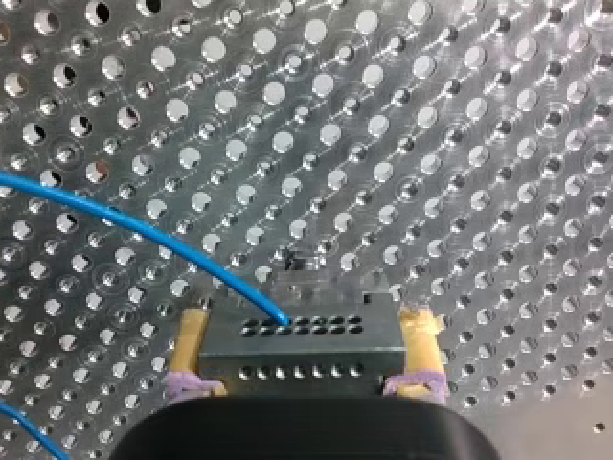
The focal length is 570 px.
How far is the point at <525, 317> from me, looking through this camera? roughly 27.8cm
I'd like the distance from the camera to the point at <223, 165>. roughly 24.4cm
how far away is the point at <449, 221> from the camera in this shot roughly 25.7cm
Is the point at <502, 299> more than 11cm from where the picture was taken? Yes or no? yes
